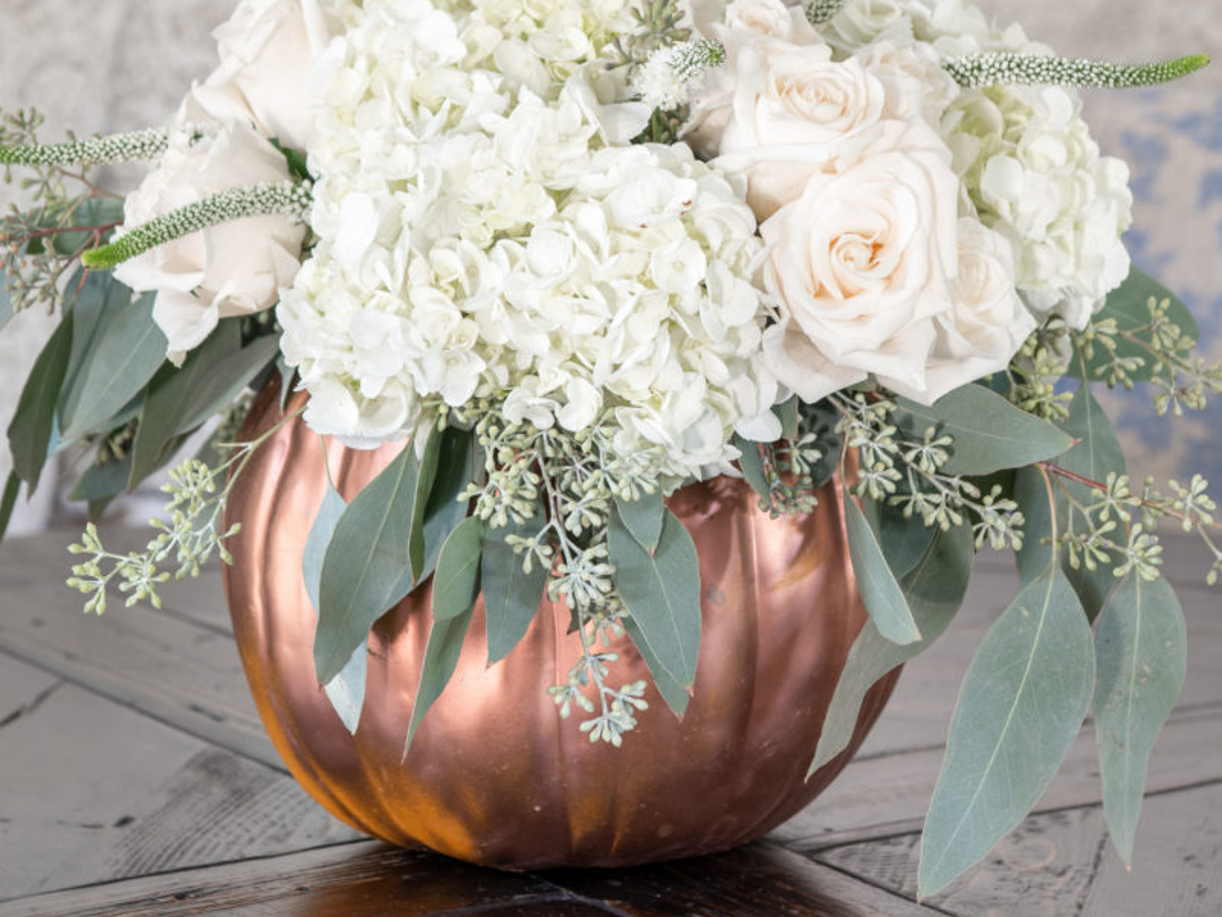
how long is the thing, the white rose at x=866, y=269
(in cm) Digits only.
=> 9.2
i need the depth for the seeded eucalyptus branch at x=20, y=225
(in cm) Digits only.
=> 96.5
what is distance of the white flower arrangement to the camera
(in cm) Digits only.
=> 82.7
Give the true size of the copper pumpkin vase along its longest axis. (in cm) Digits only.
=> 21.7
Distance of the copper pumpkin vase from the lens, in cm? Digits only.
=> 88.5
